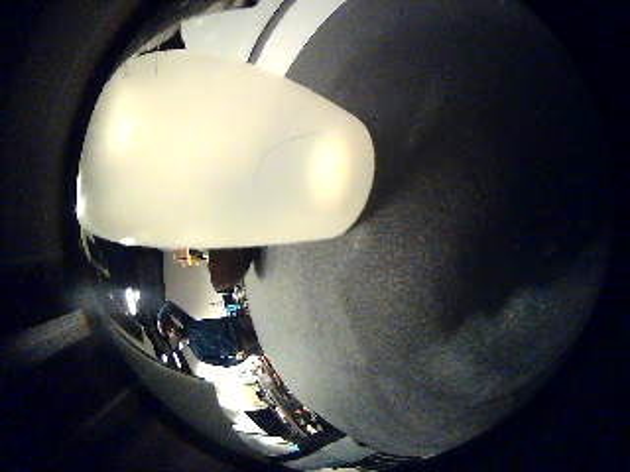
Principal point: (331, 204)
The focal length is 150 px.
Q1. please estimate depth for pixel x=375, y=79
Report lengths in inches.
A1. 3.0 in

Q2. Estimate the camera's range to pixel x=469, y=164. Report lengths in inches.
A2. 1.5 in

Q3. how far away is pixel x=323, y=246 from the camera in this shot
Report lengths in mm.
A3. 95 mm

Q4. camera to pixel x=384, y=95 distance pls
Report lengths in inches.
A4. 2.8 in

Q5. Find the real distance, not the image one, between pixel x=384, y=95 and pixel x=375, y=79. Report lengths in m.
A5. 0.019 m

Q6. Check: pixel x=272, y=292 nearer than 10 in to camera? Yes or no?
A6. yes

